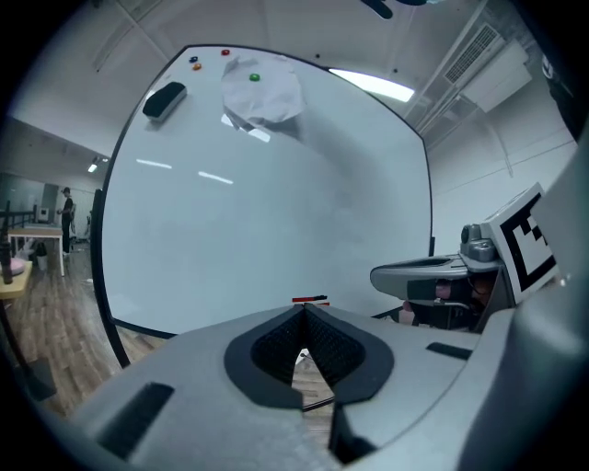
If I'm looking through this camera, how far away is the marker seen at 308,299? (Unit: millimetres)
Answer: Maybe 320 millimetres.
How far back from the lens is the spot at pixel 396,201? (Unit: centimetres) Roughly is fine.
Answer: The camera is 43 centimetres from the spot at pixel 396,201.
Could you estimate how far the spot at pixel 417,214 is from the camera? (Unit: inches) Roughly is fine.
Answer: Somewhere near 19 inches.
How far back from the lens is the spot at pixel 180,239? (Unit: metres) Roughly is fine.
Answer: It's about 0.23 metres away.
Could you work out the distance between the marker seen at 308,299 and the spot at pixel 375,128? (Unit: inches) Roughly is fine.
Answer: Looks like 24 inches.
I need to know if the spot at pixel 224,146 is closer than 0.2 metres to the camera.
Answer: no
